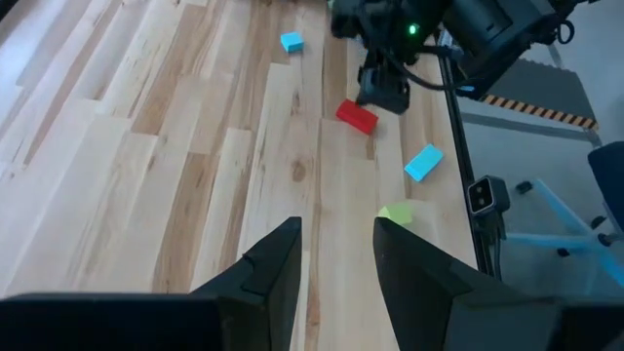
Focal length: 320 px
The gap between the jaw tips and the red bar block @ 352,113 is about 0.406 metres.
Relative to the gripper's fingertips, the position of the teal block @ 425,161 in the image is higher.
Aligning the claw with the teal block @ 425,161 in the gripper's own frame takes 0.155 metres right and 0.081 metres down.
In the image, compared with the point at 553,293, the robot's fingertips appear higher.
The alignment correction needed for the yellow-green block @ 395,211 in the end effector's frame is 0.093 metres right and 0.122 metres down.
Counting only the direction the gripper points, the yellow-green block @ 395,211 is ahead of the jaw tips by 0.269 metres.
